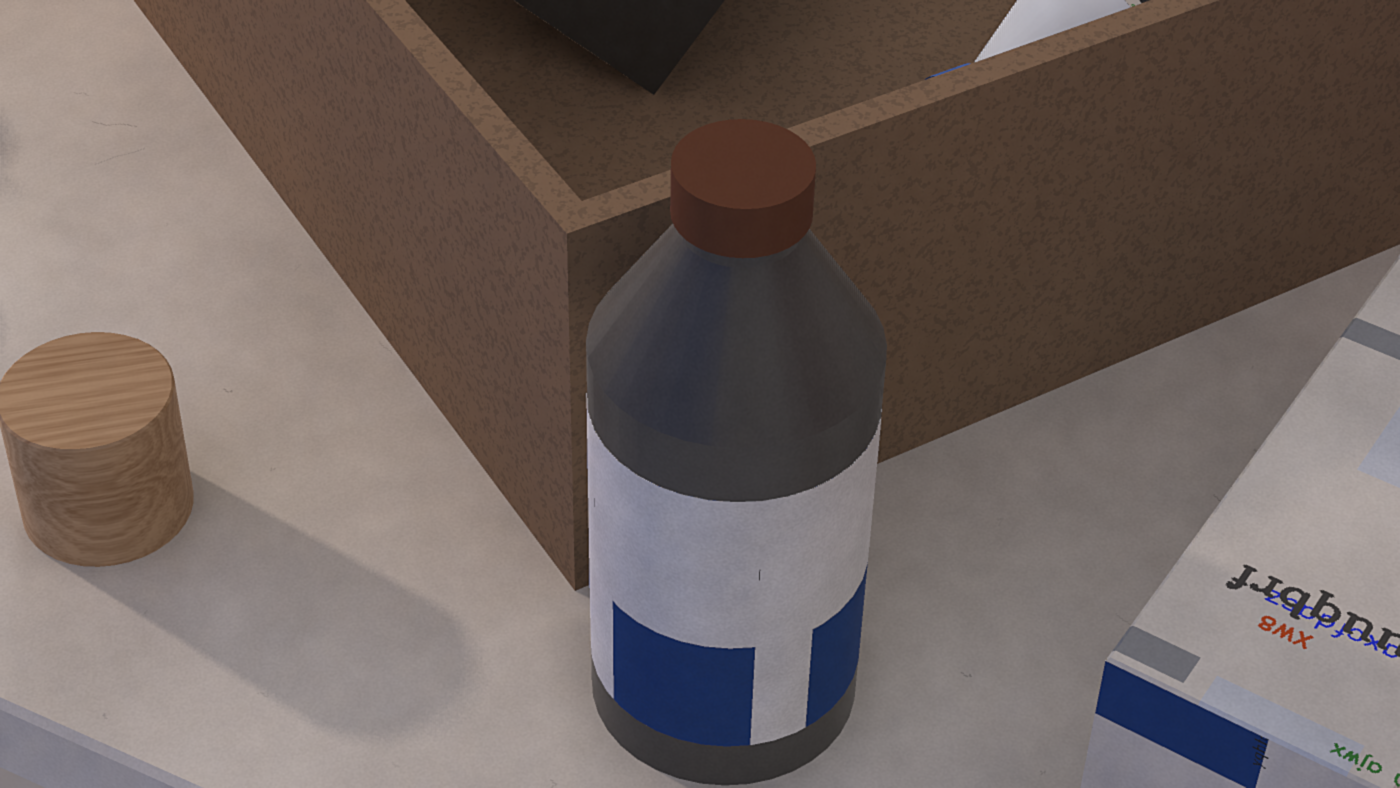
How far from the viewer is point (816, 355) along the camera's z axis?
0.53 metres

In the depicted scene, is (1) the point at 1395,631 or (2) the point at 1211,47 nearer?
(1) the point at 1395,631

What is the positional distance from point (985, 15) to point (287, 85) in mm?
247

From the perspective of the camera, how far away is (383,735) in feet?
2.03

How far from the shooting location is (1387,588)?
0.56 metres

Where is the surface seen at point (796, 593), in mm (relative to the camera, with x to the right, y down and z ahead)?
(22, 45, 567)

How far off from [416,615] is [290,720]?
4.5cm

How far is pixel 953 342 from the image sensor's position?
675mm

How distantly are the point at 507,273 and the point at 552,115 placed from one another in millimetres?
191

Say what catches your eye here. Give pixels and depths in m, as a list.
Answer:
- bottle (731, 471): 0.536 m

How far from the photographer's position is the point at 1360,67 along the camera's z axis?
696 millimetres

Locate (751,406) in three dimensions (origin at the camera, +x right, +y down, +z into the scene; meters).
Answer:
(0.011, 0.003, 0.529)

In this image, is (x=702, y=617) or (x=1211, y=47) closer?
(x=702, y=617)

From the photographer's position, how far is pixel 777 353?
528 millimetres

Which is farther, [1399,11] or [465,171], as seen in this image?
[1399,11]

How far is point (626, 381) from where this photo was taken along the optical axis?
0.54 m

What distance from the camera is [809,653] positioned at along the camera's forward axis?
58.5 centimetres

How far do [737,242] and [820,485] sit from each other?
2.44 inches
